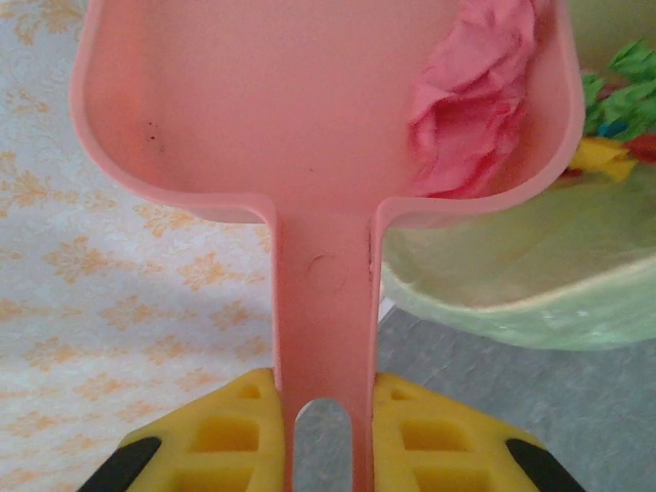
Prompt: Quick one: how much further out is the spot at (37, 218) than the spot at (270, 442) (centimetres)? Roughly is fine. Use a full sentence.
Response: The spot at (37, 218) is more remote from the camera than the spot at (270, 442) by 27 cm.

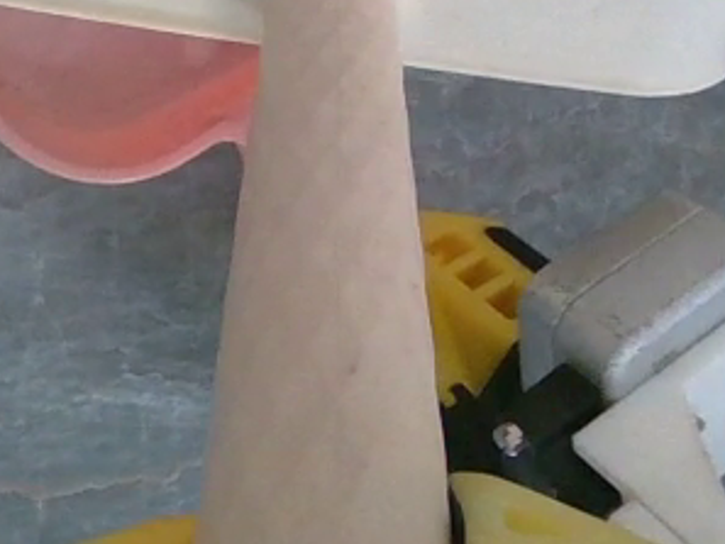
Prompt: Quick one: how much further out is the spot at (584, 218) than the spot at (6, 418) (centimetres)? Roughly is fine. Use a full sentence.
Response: The spot at (584, 218) is more remote from the camera than the spot at (6, 418) by 10 cm.

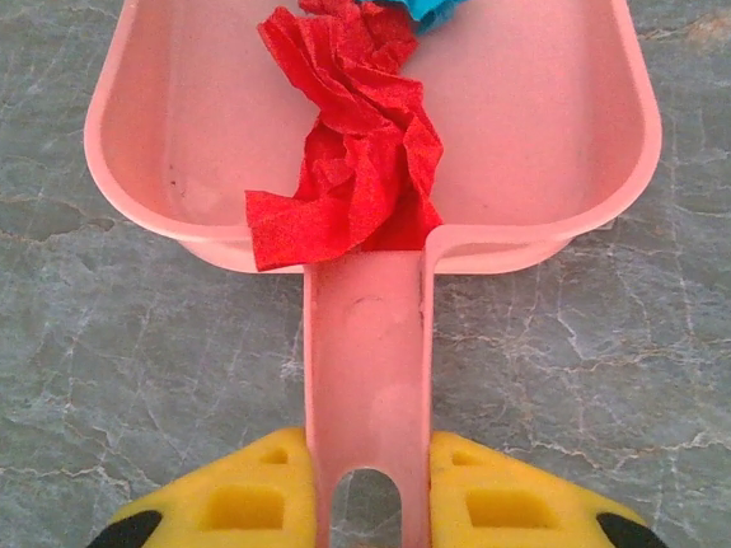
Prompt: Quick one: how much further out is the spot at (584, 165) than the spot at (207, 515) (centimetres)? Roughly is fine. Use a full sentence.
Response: The spot at (584, 165) is more remote from the camera than the spot at (207, 515) by 7 cm.

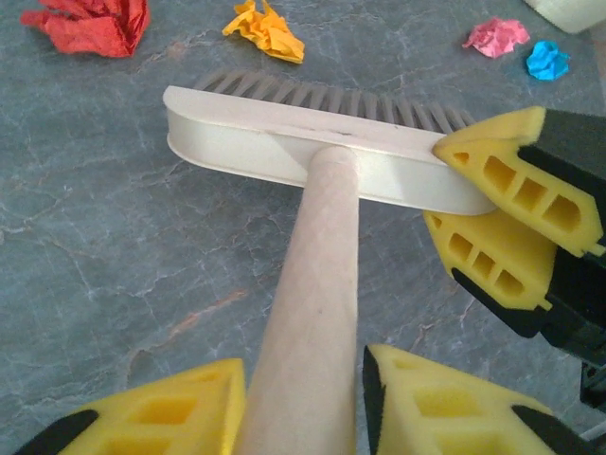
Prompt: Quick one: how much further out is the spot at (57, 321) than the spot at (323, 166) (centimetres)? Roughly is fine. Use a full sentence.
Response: The spot at (57, 321) is more remote from the camera than the spot at (323, 166) by 6 cm.

